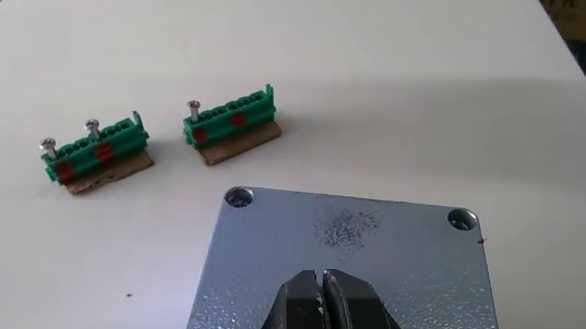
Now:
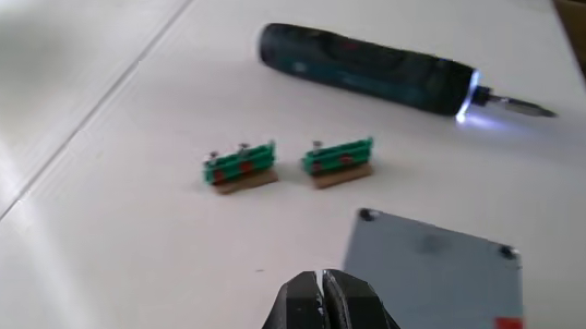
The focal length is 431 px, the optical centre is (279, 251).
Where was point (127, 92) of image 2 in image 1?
out of view
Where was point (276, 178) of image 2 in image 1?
[153, 160]
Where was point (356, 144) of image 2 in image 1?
[250, 98]
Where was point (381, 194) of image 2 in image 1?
[294, 160]
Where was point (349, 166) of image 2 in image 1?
[248, 128]
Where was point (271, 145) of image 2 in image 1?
[135, 118]
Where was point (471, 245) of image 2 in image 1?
[406, 216]
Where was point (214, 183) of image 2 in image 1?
[63, 181]
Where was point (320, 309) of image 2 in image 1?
on the gripper
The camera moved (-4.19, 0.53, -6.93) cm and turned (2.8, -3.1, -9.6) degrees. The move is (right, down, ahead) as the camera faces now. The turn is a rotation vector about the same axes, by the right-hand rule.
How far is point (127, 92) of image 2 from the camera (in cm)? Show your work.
Match in image 1: out of view, so can't triangulate
Depth: about 33.8 cm
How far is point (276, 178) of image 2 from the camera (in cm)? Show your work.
Match in image 1: (153, 160)
Lens distortion: small
Without the rotation = (153, 160) rotated by (-2.8, 3.1, 9.6) degrees = (194, 165)
Parallax in x = 194 - 276 = -82 px
Pixels from centre = 194 - 279 = -85 px
Depth = (focal length * move right - pixels from centre * move ahead) / parallax = (431 * (-4.19) - (-85) * (-6.93)) / (-82) = (-1805.89 - 589.05) / (-82) = -2394.94 / (-82) = 29.2 cm
